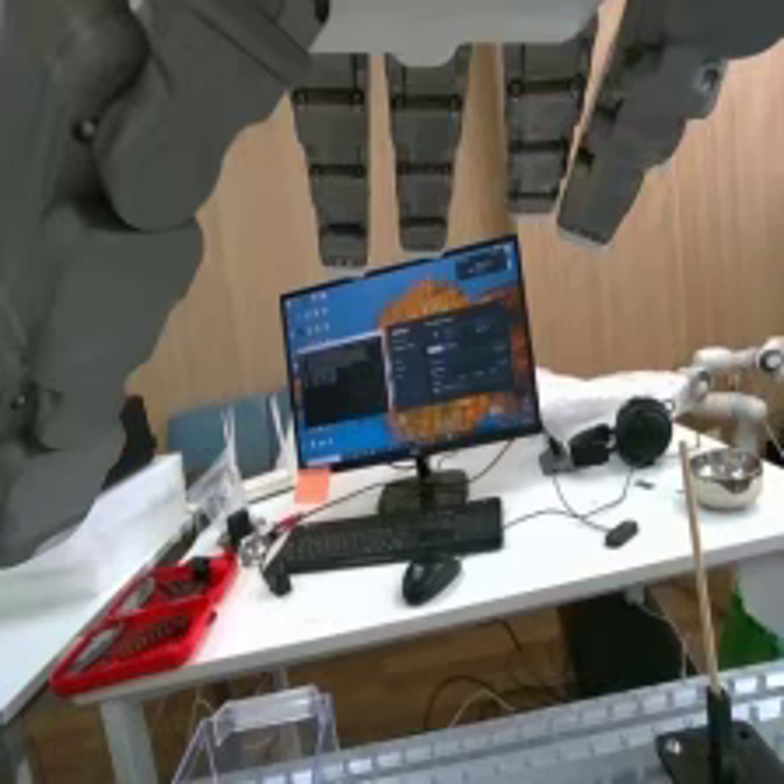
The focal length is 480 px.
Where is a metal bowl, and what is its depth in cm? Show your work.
Location: (722, 477)
Edges: (726, 449), (726, 509)
Apparent size = 509 - 449 = 60 px
Physical size ≈ 10.1 cm
Distance = focal length * physical size / apparent size = 480 * 10.1 / 60 = 80.8 cm
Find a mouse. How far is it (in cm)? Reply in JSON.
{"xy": [425, 579], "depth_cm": 72.2}
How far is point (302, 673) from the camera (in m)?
1.986
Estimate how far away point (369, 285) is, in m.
1.073
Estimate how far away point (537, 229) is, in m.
2.478
